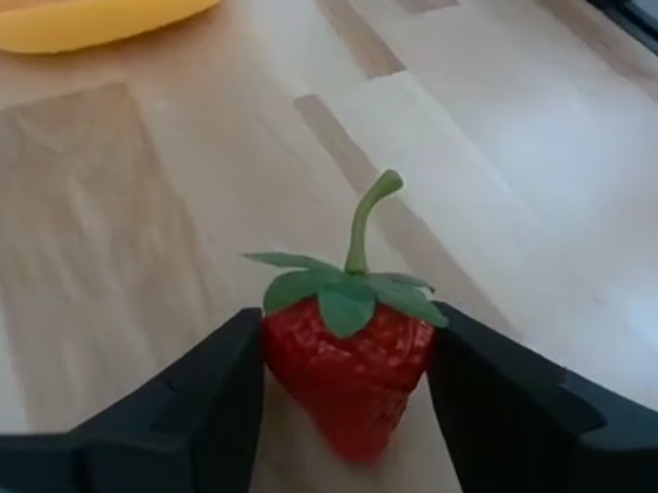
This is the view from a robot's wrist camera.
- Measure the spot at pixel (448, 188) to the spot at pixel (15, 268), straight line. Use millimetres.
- 112 millimeters
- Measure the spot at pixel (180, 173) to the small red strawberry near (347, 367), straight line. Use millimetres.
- 73 millimeters
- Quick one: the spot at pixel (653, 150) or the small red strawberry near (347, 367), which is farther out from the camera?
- the spot at pixel (653, 150)
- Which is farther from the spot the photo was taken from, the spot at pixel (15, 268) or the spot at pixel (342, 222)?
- the spot at pixel (342, 222)
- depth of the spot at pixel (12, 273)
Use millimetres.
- 115 millimeters
